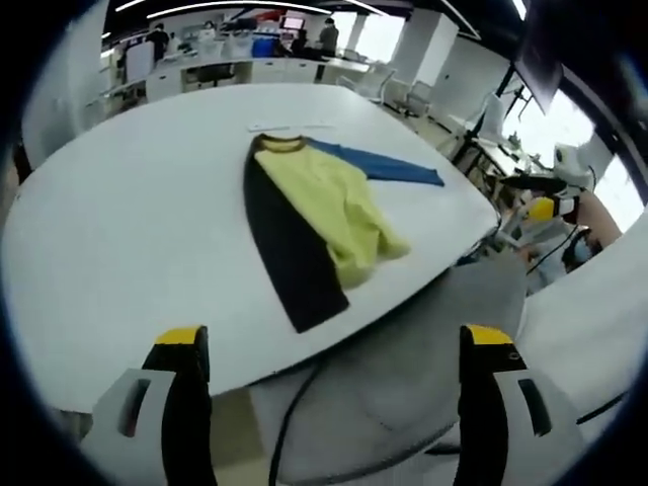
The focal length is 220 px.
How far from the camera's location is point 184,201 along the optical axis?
335 millimetres

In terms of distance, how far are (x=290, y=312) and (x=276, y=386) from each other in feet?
0.341

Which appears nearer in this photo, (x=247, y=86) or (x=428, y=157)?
(x=428, y=157)

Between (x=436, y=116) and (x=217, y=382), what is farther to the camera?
(x=436, y=116)

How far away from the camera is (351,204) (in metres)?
0.387

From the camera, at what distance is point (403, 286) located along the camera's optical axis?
349 millimetres

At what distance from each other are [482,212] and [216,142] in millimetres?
851

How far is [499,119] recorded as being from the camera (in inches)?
25.69

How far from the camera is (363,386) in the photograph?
24.0 cm

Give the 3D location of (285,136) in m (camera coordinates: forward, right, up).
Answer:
(0.552, -0.135, 0.290)

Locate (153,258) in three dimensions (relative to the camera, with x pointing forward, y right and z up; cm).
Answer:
(25.5, -28.8, -3.3)

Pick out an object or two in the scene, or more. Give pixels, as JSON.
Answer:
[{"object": "dark side band", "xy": [289, 248]}, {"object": "white bench", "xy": [123, 234]}]

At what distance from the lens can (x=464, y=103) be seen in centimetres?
342.1

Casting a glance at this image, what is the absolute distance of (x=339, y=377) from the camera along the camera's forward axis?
9.56 inches

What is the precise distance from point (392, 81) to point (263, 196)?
3.540 m

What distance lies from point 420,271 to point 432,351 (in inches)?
5.95

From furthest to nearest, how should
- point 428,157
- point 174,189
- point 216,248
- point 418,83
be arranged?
point 418,83 → point 428,157 → point 174,189 → point 216,248

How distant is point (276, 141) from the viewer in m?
0.512
